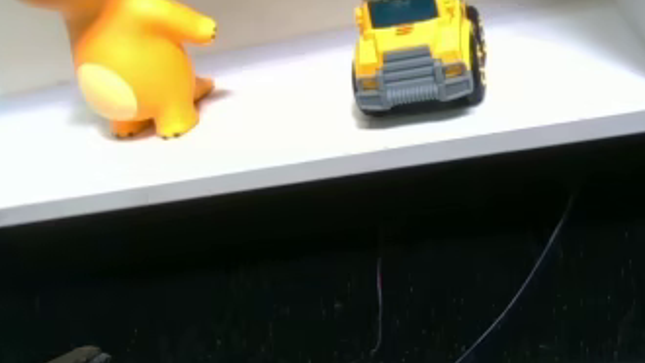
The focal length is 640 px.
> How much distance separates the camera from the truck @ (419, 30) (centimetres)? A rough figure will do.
~30 cm.
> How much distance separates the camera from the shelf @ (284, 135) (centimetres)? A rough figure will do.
~34 cm.
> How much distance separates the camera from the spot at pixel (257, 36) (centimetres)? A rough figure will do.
~50 cm.
